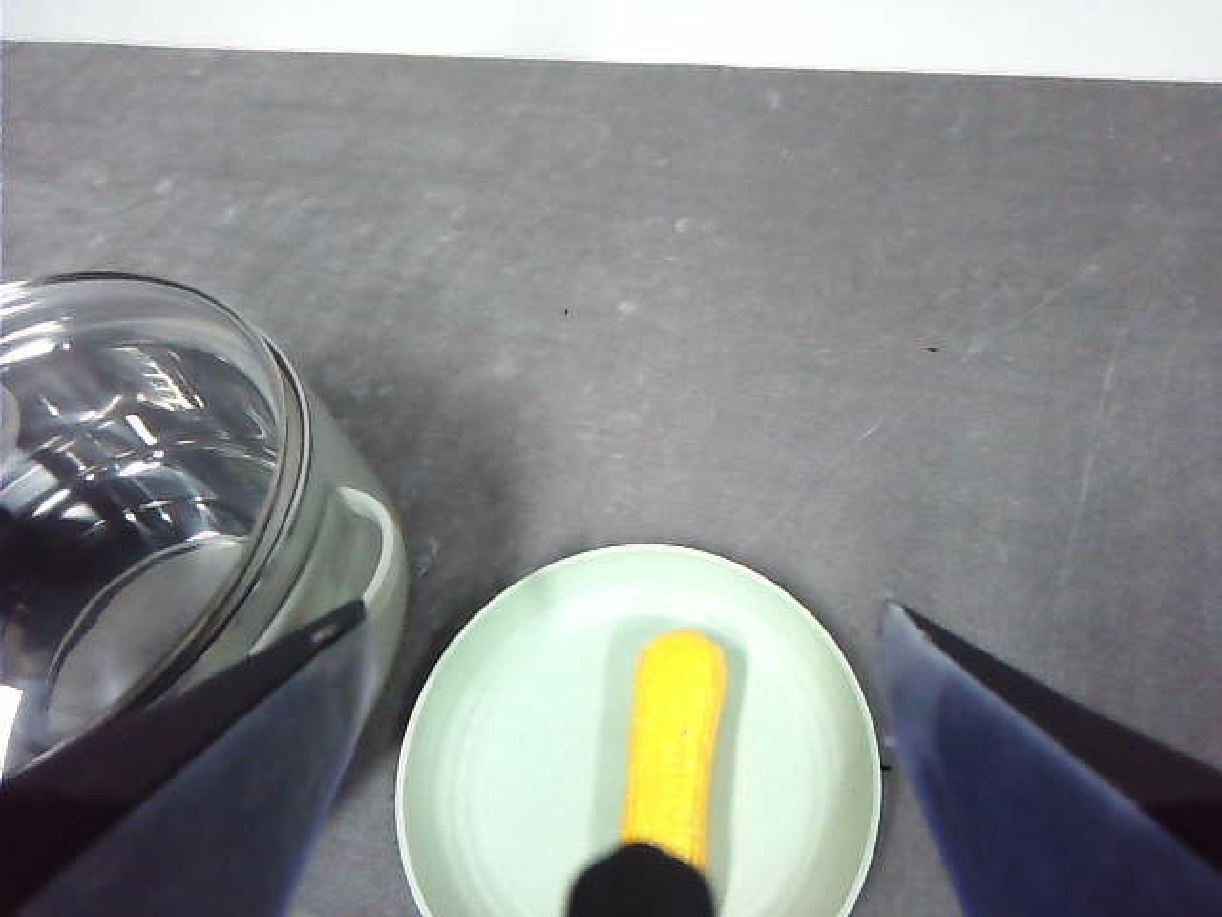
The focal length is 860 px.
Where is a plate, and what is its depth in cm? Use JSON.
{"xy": [516, 767], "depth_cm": 38.3}
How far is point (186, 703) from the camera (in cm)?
9.4
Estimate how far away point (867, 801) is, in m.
0.341
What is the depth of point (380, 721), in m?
0.409
